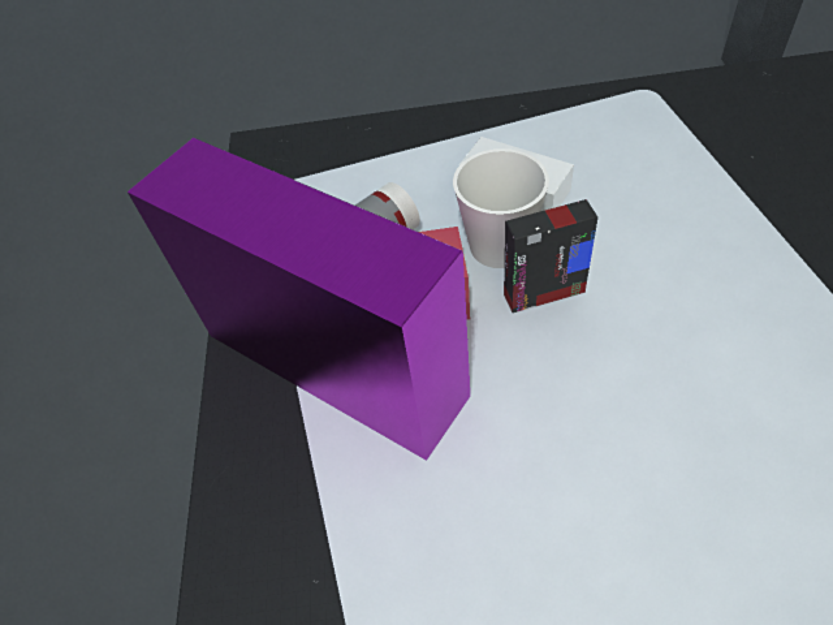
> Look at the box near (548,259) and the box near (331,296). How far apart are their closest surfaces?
About 8.2 cm
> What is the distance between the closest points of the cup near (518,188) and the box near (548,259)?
About 1.6 cm
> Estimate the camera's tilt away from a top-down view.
About 37°
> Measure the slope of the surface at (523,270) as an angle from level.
About 90°
